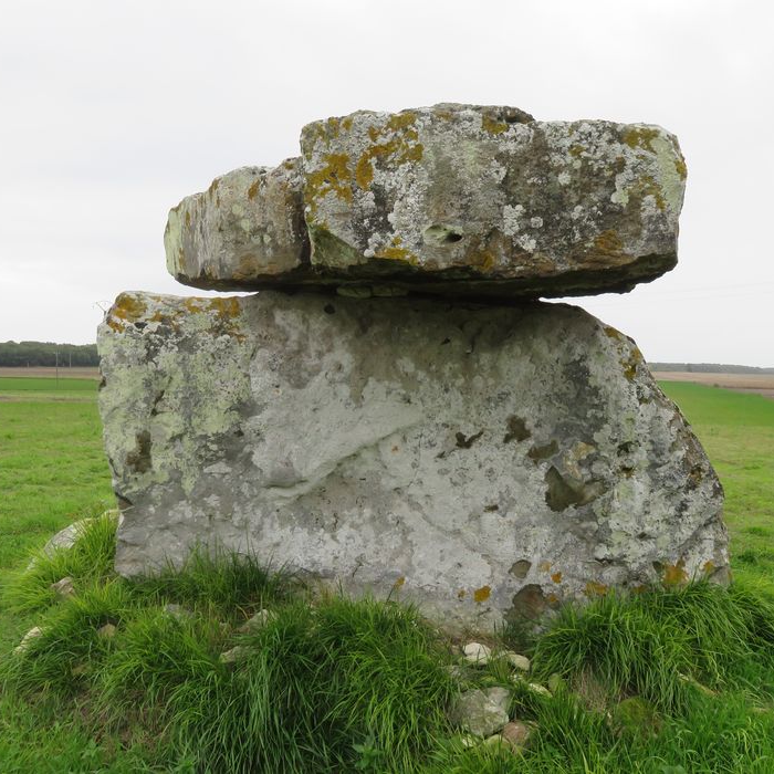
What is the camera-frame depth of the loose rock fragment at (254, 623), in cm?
417.6
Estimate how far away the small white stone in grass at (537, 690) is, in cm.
381.6
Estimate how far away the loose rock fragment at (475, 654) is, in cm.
421.9
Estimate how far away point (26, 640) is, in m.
4.258
